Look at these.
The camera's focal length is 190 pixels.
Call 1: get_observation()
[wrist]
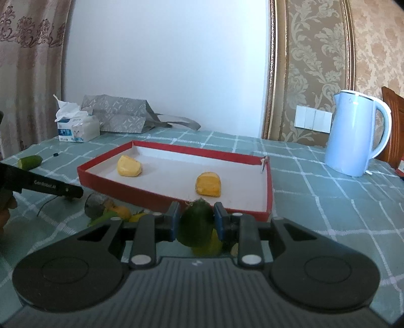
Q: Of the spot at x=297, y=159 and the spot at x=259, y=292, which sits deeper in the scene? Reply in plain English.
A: I think the spot at x=297, y=159.
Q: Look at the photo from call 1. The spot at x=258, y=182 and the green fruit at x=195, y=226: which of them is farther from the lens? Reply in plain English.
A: It's the spot at x=258, y=182.
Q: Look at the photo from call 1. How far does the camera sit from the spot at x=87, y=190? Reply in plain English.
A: Roughly 11.2 inches.
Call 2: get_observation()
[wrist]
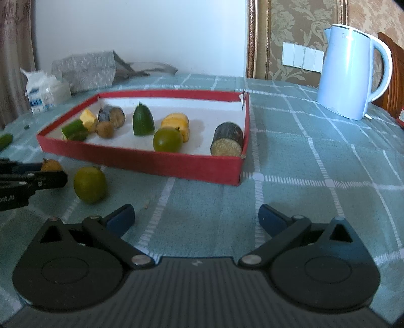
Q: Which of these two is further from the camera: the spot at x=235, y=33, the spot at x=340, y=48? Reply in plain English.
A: That's the spot at x=235, y=33.
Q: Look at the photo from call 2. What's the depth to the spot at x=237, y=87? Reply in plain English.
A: It's about 18.1 inches away.
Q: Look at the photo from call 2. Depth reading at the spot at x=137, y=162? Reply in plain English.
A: Roughly 7.5 inches.
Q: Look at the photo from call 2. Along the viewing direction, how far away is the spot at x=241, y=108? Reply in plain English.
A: Depth: 12.4 inches.
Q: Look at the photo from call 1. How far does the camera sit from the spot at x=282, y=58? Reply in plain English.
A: The depth is 23.8 inches.
